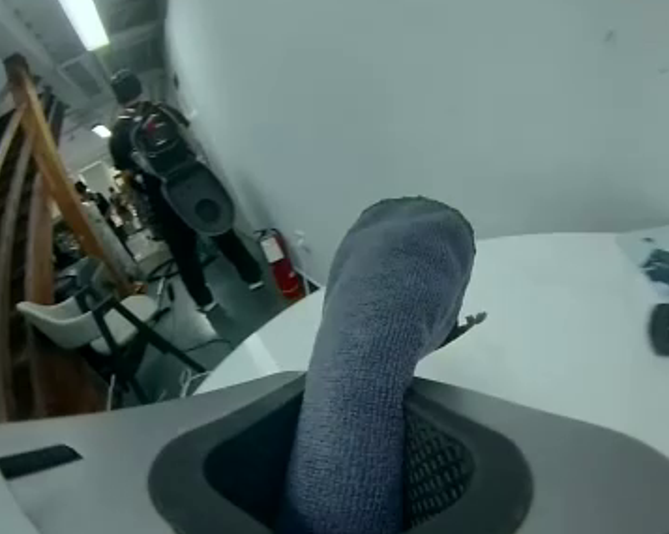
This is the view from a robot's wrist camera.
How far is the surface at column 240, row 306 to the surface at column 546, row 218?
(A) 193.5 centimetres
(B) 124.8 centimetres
(A) 193.5 centimetres
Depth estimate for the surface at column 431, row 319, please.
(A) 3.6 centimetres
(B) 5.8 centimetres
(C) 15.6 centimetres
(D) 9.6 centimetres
(D) 9.6 centimetres
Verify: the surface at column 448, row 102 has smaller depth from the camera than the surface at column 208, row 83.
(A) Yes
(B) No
(A) Yes
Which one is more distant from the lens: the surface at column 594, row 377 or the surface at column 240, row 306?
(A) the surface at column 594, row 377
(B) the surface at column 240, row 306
(B) the surface at column 240, row 306
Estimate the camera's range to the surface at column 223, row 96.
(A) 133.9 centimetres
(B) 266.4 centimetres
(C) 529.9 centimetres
(A) 133.9 centimetres
